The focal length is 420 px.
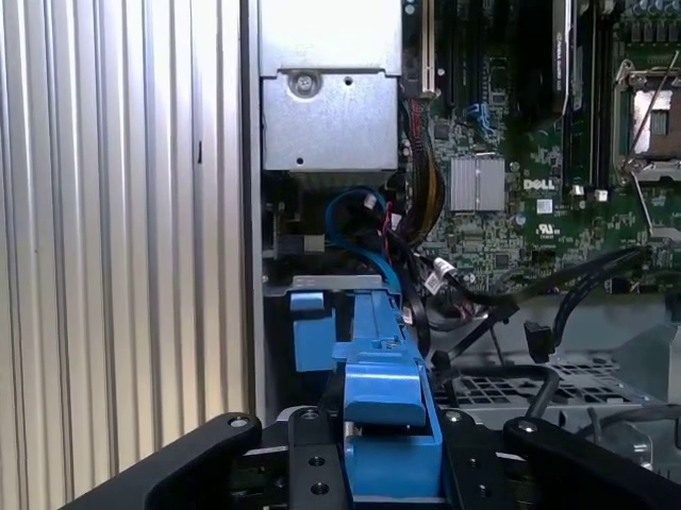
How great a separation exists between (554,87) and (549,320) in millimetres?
196

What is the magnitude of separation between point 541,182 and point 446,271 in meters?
0.151

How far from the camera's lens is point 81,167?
0.351 m

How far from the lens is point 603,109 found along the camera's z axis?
1.097ft

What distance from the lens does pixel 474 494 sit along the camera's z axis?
0.263 ft

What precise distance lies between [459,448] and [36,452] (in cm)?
41.5

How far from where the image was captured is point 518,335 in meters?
0.367

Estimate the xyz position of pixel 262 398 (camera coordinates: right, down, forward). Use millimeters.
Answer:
(-37, 66, 198)

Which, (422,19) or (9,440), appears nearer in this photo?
(422,19)

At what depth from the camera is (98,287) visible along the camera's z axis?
357mm

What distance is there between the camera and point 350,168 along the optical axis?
19.7cm

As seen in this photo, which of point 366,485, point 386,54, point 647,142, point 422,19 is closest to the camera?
point 366,485

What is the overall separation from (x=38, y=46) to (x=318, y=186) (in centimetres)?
28.9

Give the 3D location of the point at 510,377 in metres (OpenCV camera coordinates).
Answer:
(0.133, 0.093, 0.330)

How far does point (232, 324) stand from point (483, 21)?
324 mm

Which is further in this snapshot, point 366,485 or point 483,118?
point 483,118

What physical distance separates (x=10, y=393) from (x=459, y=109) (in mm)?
450

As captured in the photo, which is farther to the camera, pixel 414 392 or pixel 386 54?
pixel 386 54

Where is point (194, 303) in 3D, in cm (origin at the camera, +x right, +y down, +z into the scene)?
(-12.7, 3.8, 36.2)

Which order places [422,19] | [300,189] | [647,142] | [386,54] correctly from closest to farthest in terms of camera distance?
[386,54], [300,189], [422,19], [647,142]

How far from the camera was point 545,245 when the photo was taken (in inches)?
13.79

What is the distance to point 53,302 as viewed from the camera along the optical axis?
35.6 centimetres

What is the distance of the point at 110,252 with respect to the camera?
14.01 inches
